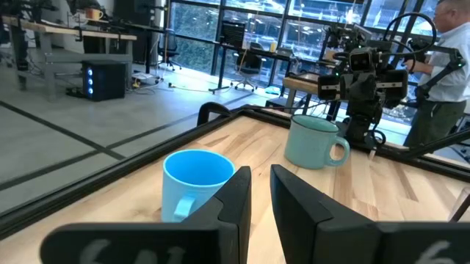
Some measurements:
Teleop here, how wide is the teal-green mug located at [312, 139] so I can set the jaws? About 14.1 centimeters across.
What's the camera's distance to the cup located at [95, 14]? The cup located at [95, 14] sits about 303.4 centimeters away.
